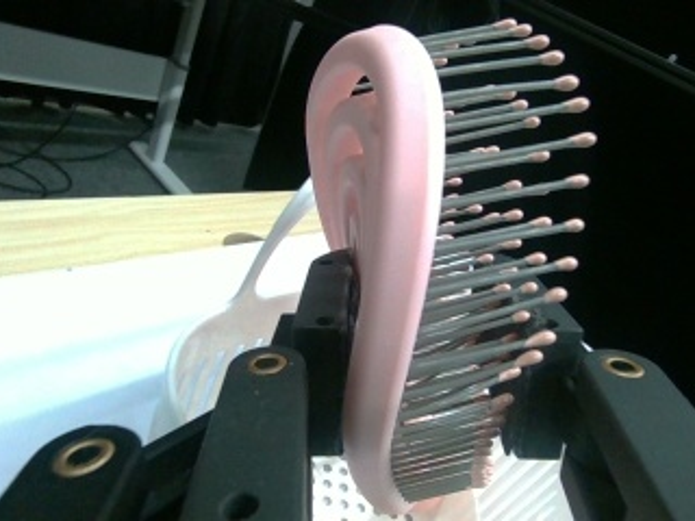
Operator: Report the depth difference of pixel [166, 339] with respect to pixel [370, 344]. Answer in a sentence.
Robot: Pixel [166, 339] is more remote from the camera than pixel [370, 344] by 187 mm.
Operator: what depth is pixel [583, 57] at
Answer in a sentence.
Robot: Pixel [583, 57] sits 1104 mm from the camera.
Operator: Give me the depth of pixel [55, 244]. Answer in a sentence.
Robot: In this image, the depth of pixel [55, 244] is roughly 309 mm.
